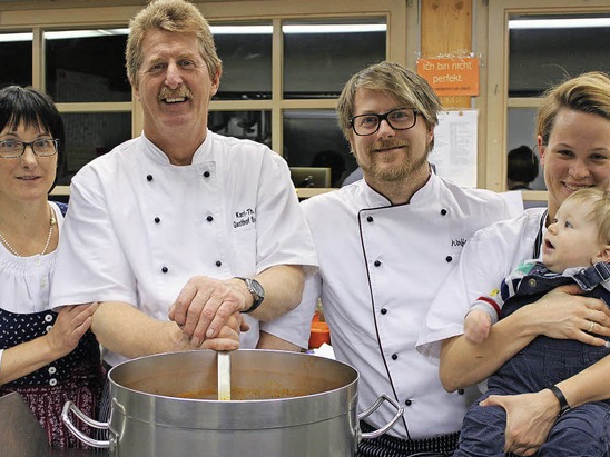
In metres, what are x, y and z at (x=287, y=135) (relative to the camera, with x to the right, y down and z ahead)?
(-0.08, -0.45, 3.44)

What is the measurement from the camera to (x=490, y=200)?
72.7 inches

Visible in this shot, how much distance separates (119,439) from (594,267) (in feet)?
3.27

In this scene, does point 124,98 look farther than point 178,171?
Yes

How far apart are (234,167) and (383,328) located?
0.52 m

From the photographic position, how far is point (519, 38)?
322 cm

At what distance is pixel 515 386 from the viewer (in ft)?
4.92

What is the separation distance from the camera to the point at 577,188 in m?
1.59

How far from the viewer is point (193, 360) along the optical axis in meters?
1.17

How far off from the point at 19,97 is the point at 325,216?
802mm

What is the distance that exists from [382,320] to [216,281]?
0.63 metres

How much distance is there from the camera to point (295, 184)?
11.2 ft

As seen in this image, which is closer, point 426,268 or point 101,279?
point 101,279

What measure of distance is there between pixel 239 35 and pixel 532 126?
143 centimetres

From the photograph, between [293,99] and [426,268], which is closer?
[426,268]

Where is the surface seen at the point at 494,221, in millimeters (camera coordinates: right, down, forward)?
(483, -17, 1831)

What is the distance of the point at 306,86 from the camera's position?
11.2 ft

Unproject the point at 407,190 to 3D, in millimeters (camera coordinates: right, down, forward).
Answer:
(260, -96, 1817)

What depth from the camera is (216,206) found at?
163 centimetres

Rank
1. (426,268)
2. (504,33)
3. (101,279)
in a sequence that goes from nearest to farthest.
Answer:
(101,279)
(426,268)
(504,33)

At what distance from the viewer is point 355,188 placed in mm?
1940

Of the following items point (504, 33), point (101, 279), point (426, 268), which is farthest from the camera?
point (504, 33)

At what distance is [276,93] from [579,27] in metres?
1.39
